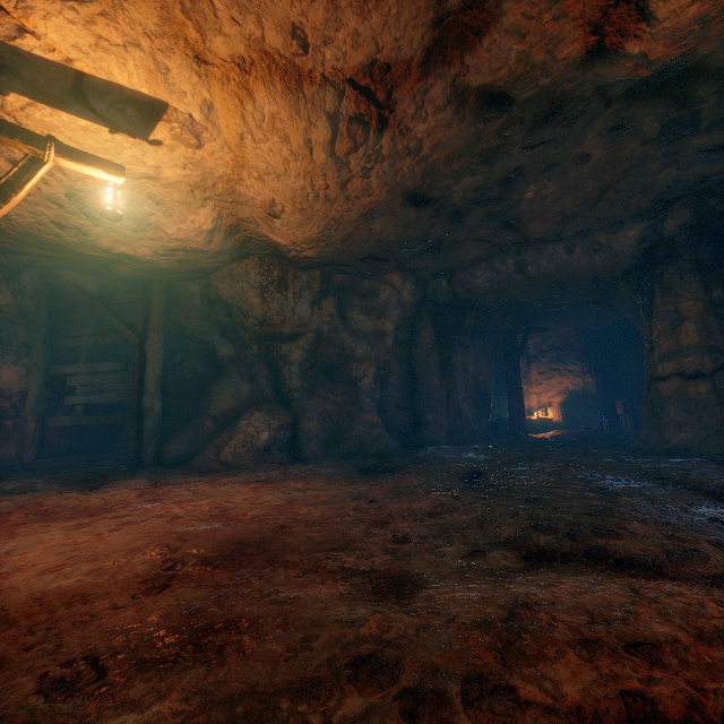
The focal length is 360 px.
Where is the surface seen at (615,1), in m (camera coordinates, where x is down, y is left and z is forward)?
(-3.31, -2.33, 3.32)

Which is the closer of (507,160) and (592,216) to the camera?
(507,160)

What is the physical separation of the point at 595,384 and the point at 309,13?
17.6 m

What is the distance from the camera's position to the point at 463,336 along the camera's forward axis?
1221 cm

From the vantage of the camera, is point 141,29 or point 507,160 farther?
point 507,160

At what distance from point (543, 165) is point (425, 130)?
2.57m

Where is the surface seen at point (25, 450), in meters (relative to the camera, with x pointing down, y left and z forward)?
(2.23, 8.43, 9.07)

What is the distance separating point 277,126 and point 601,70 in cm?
389

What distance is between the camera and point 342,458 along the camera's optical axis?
8742mm

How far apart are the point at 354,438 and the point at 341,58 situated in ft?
25.6

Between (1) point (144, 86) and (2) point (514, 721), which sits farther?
(1) point (144, 86)

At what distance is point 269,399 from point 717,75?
9900 millimetres

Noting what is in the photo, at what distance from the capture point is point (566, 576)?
7.52 ft

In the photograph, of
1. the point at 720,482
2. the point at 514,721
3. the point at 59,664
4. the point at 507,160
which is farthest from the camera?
the point at 507,160

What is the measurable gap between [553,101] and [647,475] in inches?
222

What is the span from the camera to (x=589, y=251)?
8.66 metres

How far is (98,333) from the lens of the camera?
9.38 metres

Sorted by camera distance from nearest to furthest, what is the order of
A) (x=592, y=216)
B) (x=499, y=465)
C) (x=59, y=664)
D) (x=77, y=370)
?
1. (x=59, y=664)
2. (x=499, y=465)
3. (x=592, y=216)
4. (x=77, y=370)

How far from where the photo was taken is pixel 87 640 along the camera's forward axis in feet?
5.81

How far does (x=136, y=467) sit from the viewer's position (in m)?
8.10

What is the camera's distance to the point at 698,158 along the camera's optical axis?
604 cm

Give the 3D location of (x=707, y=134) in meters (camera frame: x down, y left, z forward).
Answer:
(-3.46, -5.25, 5.50)

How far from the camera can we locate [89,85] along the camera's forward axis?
13.7ft
